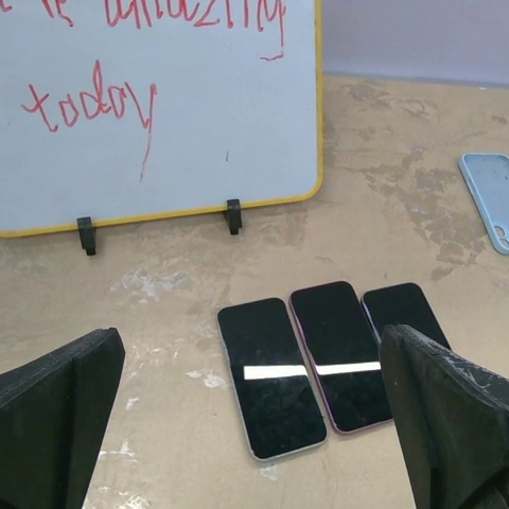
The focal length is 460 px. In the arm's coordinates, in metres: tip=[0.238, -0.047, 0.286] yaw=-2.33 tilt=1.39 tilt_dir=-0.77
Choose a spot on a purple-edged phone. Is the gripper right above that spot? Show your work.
Purple-edged phone: at (334, 328)
Going straight down, the gripper lands at: (232, 463)
Offset right in the picture ≈ 0.093 m
Offset up in the picture ≈ 0.124 m
Picture right, in the arm's axes = (cos(yaw), sin(yaw)) = (cos(-2.33), sin(-2.33)) = (-0.688, -0.725)
Picture up, in the arm's axes = (-sin(yaw), cos(yaw)) = (0.725, -0.688)
Move = offset right × picture right + offset up × picture up = 0.093 × (-0.688, -0.725) + 0.124 × (0.725, -0.688) = (0.026, -0.153) m
New position = tip + move = (0.238, -0.047) + (0.026, -0.153) = (0.264, -0.200) m
Distance to move = √(0.026² + (-0.153)²) = 0.155 m
Lined up (within 0.02 m)? 0.155 ≥ 0.02, so no
